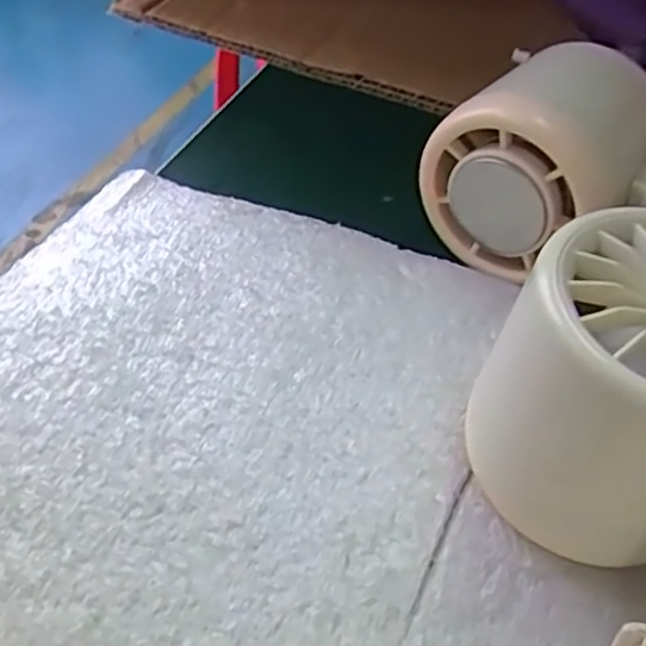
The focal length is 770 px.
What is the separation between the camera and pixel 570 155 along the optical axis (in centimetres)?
20.1

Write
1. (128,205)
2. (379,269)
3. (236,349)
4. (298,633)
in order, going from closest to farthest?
(298,633), (236,349), (379,269), (128,205)

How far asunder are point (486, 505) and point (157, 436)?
0.076 m

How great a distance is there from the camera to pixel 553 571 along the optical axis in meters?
0.161

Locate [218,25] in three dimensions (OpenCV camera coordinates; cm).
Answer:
(-4.3, -12.2, 31.5)

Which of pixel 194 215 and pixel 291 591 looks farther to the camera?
pixel 194 215

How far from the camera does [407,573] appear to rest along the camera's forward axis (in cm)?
15.8

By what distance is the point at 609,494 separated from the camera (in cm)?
14.9

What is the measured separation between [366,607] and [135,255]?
4.78 inches

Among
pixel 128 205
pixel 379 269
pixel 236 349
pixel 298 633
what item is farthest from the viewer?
pixel 128 205

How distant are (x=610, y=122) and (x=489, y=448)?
0.101 m

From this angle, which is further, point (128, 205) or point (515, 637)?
point (128, 205)

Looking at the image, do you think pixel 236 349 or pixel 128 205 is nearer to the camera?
pixel 236 349

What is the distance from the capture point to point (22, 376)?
0.189 m

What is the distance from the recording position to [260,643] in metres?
0.148

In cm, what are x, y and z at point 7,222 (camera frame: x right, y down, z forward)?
(-53.0, -16.9, 129.7)

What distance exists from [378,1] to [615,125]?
0.180m

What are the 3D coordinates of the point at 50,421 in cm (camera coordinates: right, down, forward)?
(-6.3, 2.3, 18.0)

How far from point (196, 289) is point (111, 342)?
2.9 cm

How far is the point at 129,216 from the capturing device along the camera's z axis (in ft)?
0.787

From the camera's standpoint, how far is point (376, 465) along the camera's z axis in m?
0.174

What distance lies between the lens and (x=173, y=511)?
16.5 cm

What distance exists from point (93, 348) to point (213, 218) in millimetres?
63
